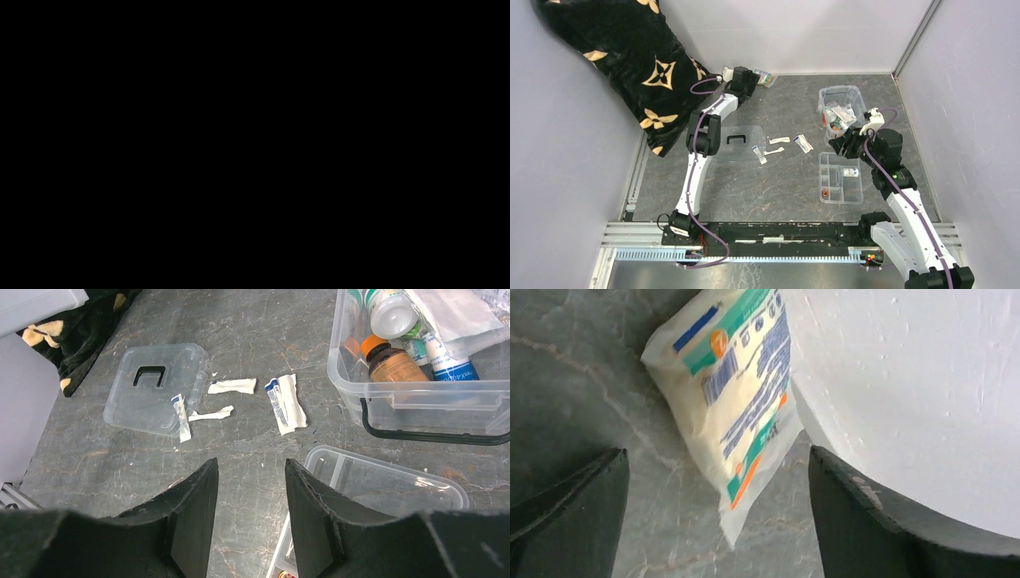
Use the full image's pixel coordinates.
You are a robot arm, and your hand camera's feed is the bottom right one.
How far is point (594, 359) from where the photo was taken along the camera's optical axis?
0.428ft

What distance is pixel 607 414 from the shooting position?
0.458 feet

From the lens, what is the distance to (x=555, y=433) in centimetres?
12.3

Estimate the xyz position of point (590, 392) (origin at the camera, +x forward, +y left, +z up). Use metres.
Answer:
(0.132, 0.058, 0.013)

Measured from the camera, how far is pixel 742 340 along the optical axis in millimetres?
155

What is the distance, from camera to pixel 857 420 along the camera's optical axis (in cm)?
32.1

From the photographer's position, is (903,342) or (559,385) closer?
(559,385)

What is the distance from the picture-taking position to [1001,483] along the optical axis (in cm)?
33.9

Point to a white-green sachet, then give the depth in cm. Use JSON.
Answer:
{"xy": [736, 395], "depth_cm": 16.1}

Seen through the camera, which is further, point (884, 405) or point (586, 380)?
point (884, 405)

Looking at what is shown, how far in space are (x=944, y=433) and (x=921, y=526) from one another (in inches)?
9.11

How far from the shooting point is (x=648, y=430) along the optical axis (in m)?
0.16

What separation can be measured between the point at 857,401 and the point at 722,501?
0.485ft

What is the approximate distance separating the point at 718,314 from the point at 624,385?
42 mm

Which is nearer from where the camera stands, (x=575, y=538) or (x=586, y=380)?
(x=575, y=538)

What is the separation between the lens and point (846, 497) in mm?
106

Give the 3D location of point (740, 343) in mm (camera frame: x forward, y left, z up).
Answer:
(155, 9, 34)

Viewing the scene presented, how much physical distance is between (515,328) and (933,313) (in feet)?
0.56
